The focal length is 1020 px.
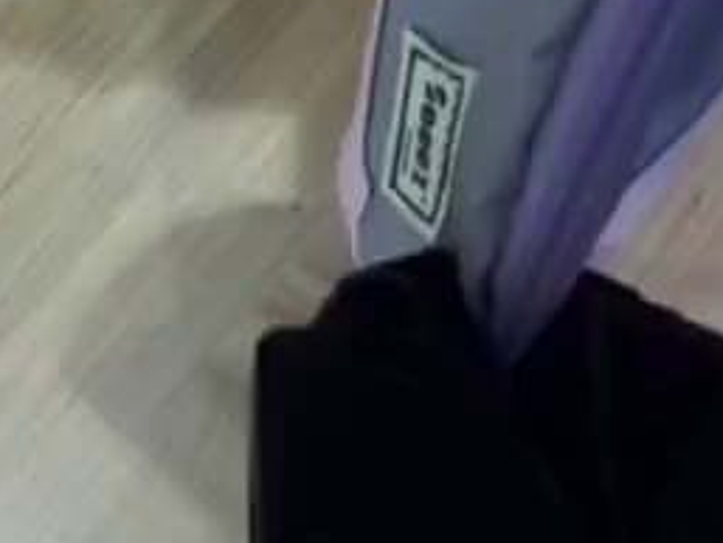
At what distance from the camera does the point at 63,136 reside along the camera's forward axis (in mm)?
277

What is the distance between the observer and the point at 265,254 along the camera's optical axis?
287mm

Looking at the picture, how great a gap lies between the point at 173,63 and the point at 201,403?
3.79 inches

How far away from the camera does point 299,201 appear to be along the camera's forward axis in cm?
28.5

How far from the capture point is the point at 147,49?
27.6cm

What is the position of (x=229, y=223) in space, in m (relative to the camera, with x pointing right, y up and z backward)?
(-0.037, 0.013, -0.284)

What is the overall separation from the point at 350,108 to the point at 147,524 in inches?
5.19

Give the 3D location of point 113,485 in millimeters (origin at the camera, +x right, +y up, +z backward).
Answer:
(-71, -61, -291)

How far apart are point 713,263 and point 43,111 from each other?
0.626ft

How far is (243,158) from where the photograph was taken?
11.12 inches

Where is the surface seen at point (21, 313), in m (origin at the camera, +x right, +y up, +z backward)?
(-0.096, -0.012, -0.282)

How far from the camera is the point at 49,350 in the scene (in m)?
0.284

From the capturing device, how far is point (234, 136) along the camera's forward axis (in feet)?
0.923

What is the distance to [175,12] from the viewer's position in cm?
27.5

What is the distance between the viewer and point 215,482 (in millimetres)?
294

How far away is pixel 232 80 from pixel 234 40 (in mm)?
11
